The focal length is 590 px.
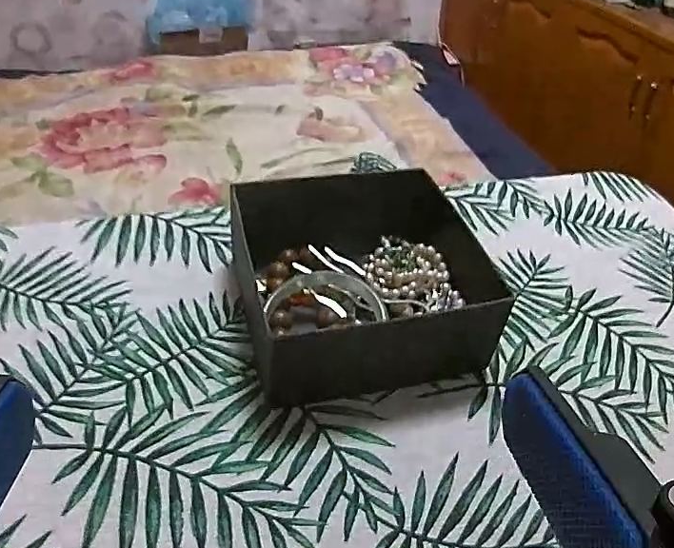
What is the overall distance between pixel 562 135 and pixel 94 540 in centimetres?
178.9

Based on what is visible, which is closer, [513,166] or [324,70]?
[513,166]

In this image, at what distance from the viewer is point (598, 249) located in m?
0.42

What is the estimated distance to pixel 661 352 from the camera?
0.34m

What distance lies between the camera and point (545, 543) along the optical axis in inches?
9.72

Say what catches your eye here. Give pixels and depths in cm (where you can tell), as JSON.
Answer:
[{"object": "black open box", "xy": [371, 337], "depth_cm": 27.5}, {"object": "palm-leaf cloth", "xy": [176, 499], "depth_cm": 25.0}, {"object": "cluttered wooden sideboard", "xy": [652, 78], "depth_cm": 130.5}, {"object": "pale bangle", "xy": [328, 299]}, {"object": "floral cover", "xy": [157, 135], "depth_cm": 110.5}]

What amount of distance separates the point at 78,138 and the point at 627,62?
4.555 ft

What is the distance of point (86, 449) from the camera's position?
26.2cm

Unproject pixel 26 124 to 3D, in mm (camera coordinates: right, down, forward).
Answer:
(-674, -318, 1116)

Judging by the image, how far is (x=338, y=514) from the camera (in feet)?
0.83

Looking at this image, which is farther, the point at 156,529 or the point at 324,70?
the point at 324,70

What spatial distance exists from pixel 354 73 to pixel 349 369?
4.117ft

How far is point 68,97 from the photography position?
1.21 metres

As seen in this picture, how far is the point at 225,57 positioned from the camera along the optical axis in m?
1.40

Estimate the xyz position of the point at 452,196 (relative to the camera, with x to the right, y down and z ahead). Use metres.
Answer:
(0.093, -0.060, 0.460)

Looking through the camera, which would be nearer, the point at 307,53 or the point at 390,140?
the point at 390,140

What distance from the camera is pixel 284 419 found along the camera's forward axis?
0.29m

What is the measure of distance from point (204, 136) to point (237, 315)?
33.33 inches
